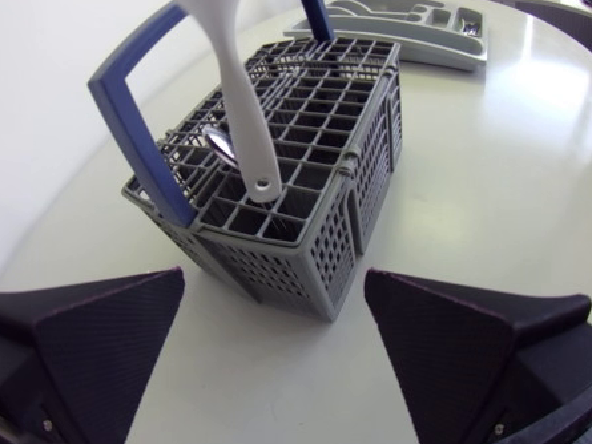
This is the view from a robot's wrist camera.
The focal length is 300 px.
Which would the camera see as farther away: pixel column 331, row 176 or pixel column 418, row 242?
Pixel column 418, row 242 is farther.
Who's closer to the camera, pixel column 143, row 223 or pixel column 64, row 118?
It looks like pixel column 143, row 223 is nearer.
checking depth order, pixel column 139, row 235 or pixel column 93, row 214 nearer the camera?
Pixel column 139, row 235 is the nearer one.
Length of the straight line joining pixel column 139, row 235 and pixel column 93, row 214 in cm? A rough figure will do.
About 13 cm, straight-line.
I'd like the distance from the camera to pixel column 121, row 79. Give it in cm. A rough figure will do.
I'd say 10 cm.
